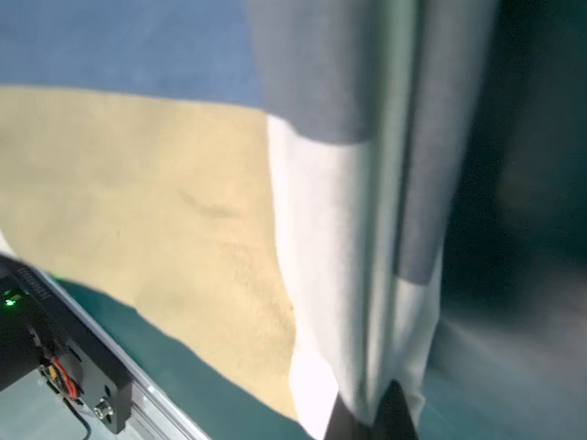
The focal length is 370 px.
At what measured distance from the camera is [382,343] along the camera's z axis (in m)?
0.081

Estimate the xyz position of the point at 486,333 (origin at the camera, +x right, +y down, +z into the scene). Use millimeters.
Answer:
(55, 30, 98)

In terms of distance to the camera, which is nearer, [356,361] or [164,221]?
[356,361]

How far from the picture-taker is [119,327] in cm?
25.4

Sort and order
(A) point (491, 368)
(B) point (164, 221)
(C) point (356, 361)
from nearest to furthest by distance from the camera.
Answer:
(C) point (356, 361) < (A) point (491, 368) < (B) point (164, 221)

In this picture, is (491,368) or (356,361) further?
(491,368)

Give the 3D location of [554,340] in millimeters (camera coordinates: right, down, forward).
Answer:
(67, 29, 87)

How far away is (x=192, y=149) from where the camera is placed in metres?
0.100

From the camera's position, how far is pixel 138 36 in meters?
0.093

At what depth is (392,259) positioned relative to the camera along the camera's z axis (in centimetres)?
8.1

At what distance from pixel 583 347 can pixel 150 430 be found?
28.6 cm

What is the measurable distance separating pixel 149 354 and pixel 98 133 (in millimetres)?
161

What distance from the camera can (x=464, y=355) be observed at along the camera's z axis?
4.12 inches

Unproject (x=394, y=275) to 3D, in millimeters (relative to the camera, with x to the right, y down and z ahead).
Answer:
(23, 12, 82)

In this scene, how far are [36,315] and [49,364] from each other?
4.0 cm

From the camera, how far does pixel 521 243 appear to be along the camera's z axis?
0.275ft

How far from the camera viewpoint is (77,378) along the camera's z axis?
0.302 metres

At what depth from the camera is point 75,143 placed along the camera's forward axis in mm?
137

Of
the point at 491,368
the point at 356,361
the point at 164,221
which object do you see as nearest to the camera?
the point at 356,361

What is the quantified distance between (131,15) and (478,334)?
0.117m

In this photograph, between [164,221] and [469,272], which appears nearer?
[469,272]

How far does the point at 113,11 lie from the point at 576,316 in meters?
0.131

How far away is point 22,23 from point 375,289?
0.127 metres
